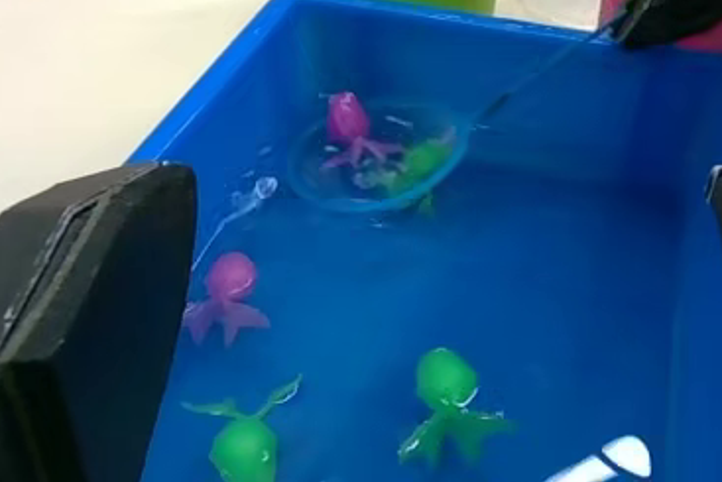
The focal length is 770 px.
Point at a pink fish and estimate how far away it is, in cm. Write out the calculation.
Location: (231, 278)
Opposite edges: (212, 267), (231, 343)
Span in the image = sqrt((231 - 212)**2 + (343 - 267)**2) = 78 px
True span ~ 2.9 cm
Distance = focal length * true span / span in the image = 770 * 2.9 / 78 = 28.6 cm
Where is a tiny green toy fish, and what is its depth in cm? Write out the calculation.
Location: (445, 378)
Opposite edges: (427, 405), (510, 424)
Span in the image = sqrt((510 - 427)**2 + (424 - 405)**2) = 85 px
True span ~ 2.7 cm
Distance = focal length * true span / span in the image = 770 * 2.7 / 85 = 24.5 cm
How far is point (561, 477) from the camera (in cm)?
23.1
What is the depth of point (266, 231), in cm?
31.3
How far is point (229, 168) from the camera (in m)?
0.293
